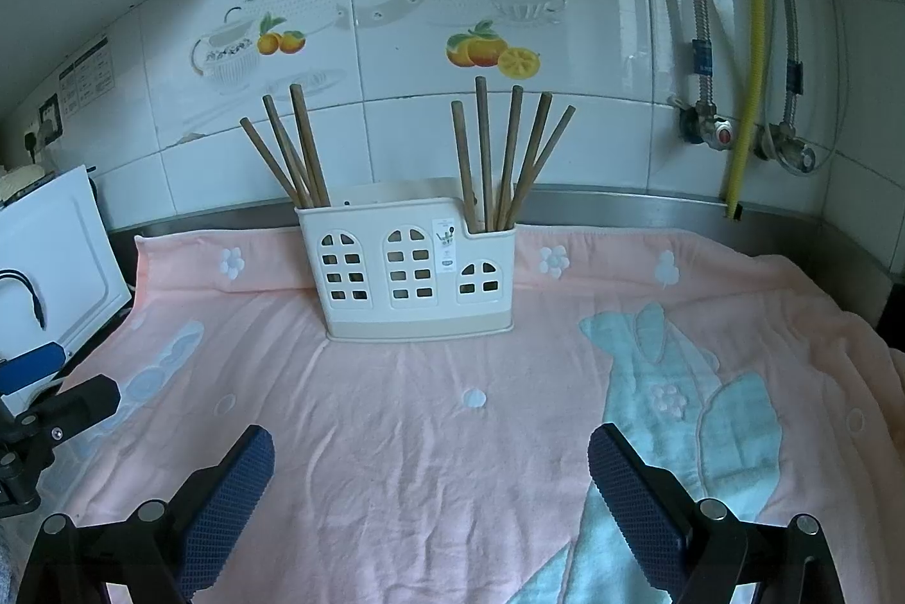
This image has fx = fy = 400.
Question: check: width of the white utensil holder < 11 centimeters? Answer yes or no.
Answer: No

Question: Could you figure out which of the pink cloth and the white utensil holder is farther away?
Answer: The white utensil holder

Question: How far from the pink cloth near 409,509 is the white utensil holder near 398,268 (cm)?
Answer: 20.4 centimeters

